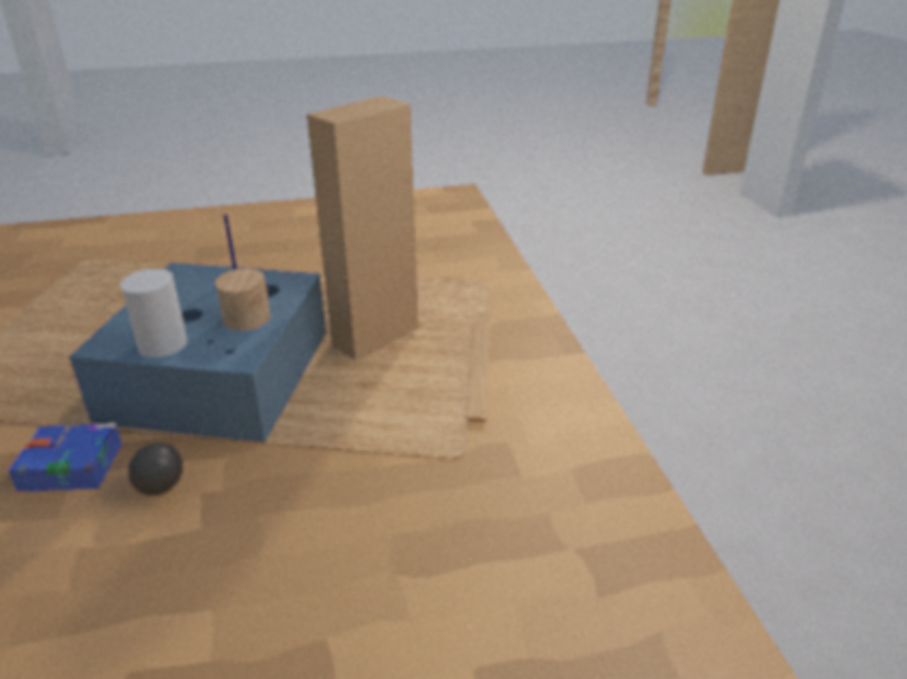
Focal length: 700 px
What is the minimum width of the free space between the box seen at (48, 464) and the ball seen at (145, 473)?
Roughly 0.028 metres.
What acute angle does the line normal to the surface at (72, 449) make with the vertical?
Roughly 0 deg.
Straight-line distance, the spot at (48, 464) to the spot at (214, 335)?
Roughly 0.156 metres.
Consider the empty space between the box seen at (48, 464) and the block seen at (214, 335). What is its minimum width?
Roughly 0.019 metres.
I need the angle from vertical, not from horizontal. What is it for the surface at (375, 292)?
Roughly 0 deg.
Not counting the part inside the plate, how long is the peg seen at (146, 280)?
Roughly 0.062 metres.
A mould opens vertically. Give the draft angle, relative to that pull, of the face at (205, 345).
Roughly 90 deg.
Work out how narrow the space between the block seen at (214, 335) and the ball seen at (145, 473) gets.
Roughly 0.039 metres.
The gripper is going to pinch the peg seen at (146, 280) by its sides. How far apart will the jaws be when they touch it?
Roughly 0.039 metres.
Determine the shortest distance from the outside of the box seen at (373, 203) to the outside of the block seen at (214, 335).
Roughly 0.012 metres.
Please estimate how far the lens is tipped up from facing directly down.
Roughly 56 deg.
